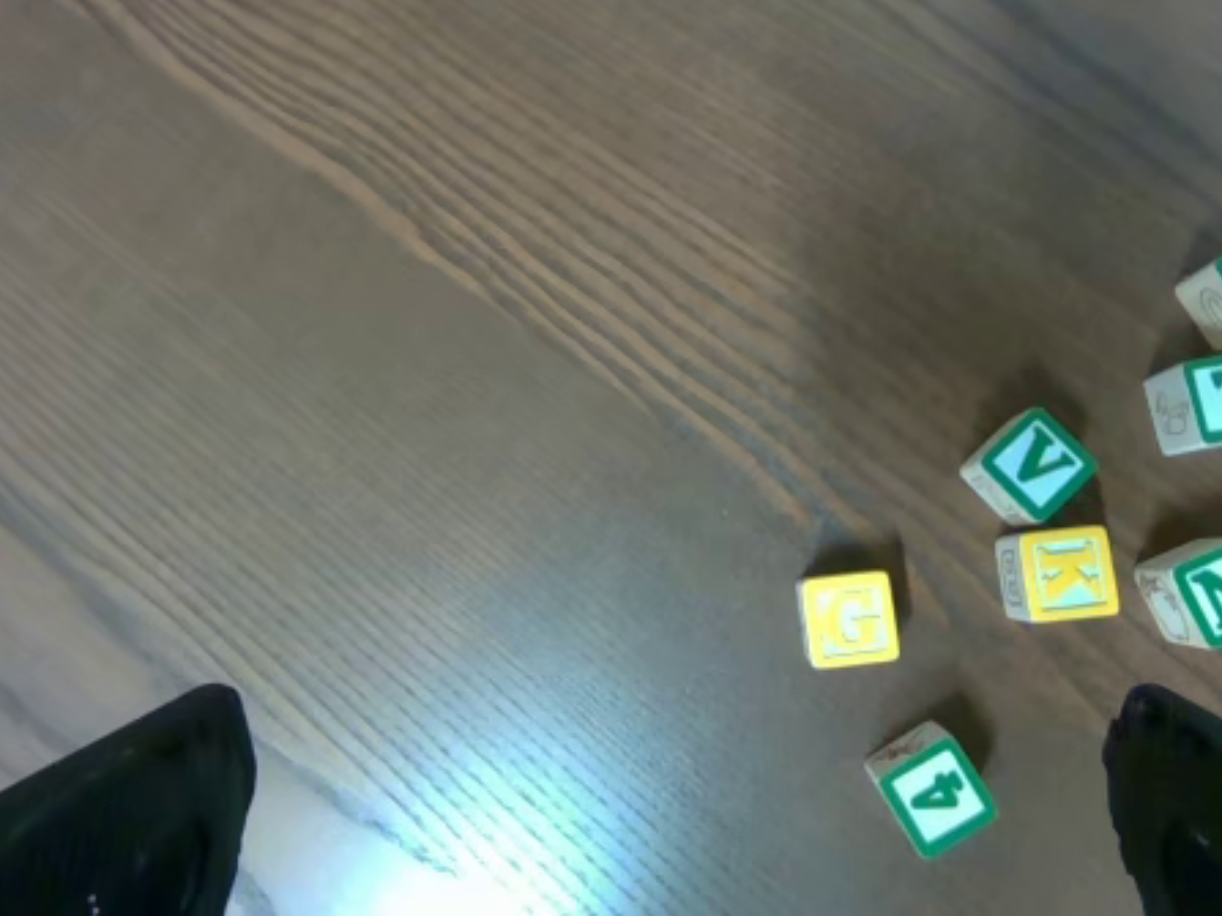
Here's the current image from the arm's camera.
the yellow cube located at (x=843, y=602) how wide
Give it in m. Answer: 0.030 m.
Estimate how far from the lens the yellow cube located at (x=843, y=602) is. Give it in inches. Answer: 12.1 in.
